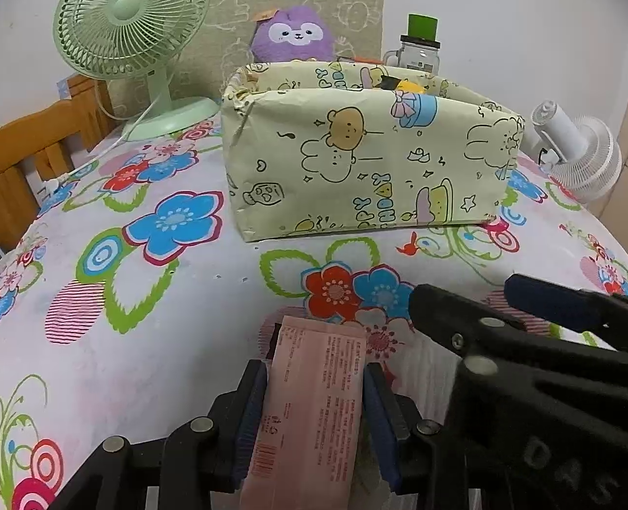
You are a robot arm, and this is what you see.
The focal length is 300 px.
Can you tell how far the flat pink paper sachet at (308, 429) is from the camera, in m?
0.099 meters
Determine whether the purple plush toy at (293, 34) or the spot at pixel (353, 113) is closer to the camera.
the spot at pixel (353, 113)
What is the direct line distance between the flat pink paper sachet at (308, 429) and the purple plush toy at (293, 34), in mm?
535 millimeters
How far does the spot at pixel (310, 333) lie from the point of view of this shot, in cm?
13.0 centimeters
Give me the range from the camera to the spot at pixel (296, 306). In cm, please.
16.2 centimeters
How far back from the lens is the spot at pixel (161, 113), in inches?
16.2 inches
